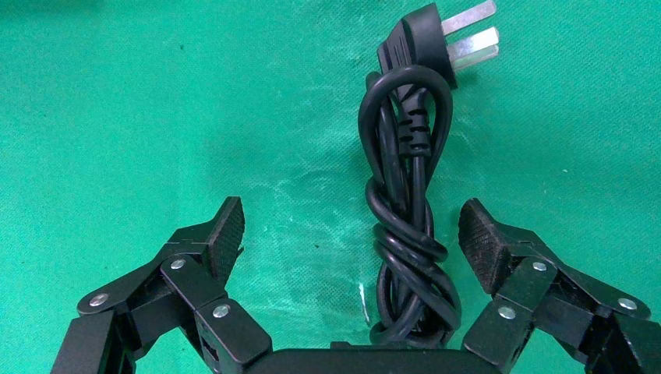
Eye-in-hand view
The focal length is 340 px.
The spot at pixel [461, 200] sits 7 inches from the camera.
As the crow flies, the spot at pixel [552, 86] to the spot at pixel [593, 231] is 3 inches.
The spot at pixel [147, 213] has a depth from the camera of 7 inches.
As the crow flies, the spot at pixel [313, 274] to the spot at pixel [461, 200] is 3 inches.
Looking through the camera, the spot at pixel [468, 137] is about 6 inches away.
Straight-line distance, the spot at pixel [147, 213] to the spot at pixel [468, 137]: 7 inches.
